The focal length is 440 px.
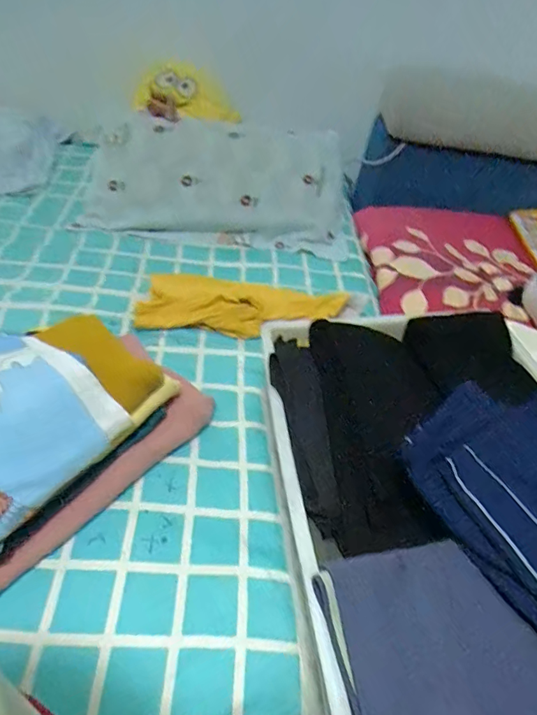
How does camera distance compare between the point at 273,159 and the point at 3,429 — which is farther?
the point at 273,159

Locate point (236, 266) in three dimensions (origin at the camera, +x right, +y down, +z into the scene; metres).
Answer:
(-0.078, -0.220, 1.077)

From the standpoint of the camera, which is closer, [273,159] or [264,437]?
[264,437]

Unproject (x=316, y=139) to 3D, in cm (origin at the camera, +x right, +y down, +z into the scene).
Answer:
(12.2, -55.3, 112.8)

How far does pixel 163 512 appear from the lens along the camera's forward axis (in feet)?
2.028

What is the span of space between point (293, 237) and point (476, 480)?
778 mm

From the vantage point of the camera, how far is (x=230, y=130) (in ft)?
3.452

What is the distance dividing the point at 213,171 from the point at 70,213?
1.195 feet

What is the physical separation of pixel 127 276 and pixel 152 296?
135 millimetres

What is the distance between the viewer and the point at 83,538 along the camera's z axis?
22.89 inches

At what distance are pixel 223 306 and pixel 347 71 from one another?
0.677m

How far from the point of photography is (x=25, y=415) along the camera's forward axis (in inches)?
21.98

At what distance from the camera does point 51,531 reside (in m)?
0.574

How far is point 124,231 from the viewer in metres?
1.092

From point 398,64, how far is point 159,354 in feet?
3.107

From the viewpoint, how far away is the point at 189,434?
2.327 ft

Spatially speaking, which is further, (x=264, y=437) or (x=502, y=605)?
(x=264, y=437)

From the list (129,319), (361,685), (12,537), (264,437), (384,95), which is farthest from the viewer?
(384,95)

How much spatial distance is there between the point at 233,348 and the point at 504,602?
575 millimetres

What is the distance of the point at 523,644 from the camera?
0.415 m

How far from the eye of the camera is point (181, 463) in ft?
2.229

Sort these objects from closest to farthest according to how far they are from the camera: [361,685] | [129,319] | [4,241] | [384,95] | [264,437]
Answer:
[361,685], [264,437], [129,319], [4,241], [384,95]

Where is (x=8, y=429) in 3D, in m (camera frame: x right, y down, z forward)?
(-0.317, 0.088, 0.542)
